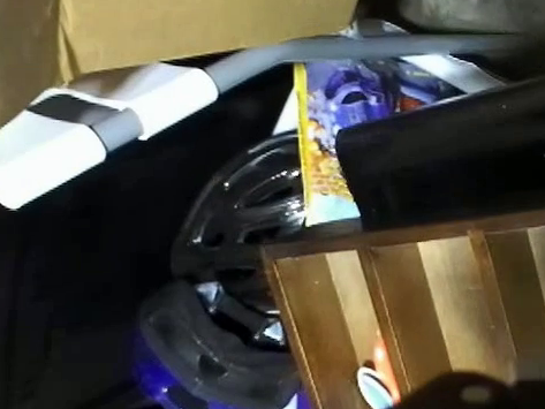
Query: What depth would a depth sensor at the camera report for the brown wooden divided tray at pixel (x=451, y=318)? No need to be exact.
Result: 18 in
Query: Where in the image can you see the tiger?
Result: not in view
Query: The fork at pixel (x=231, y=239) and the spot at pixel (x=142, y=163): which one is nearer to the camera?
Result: no fork in view
